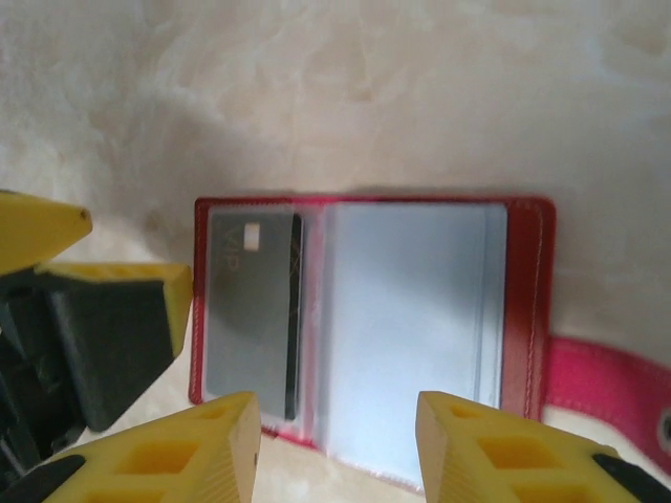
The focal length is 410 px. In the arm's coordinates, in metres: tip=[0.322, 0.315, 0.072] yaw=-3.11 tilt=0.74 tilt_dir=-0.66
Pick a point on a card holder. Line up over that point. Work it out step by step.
Card holder: at (396, 296)
Where the gripper would land: (435, 358)
Offset right in the image ≈ -0.015 m
Offset up in the image ≈ 0.020 m
Image right, in the arm's axes = (cos(yaw), sin(yaw)) = (cos(-3.11), sin(-3.11)) = (-1.000, -0.032)
Image up, in the arm's axes = (-sin(yaw), cos(yaw)) = (0.032, -1.000)
Move = offset right × image right + offset up × image up = -0.015 × (-1.000, -0.032) + 0.020 × (0.032, -1.000) = (0.016, -0.020) m
Target = tip + move = (0.322, 0.315) + (0.016, -0.020) = (0.338, 0.295) m
Distance to move = √(0.016² + (-0.020)²) = 0.026 m
Lined up before the move (within 0.02 m)? 0.026 ≥ 0.02, so no
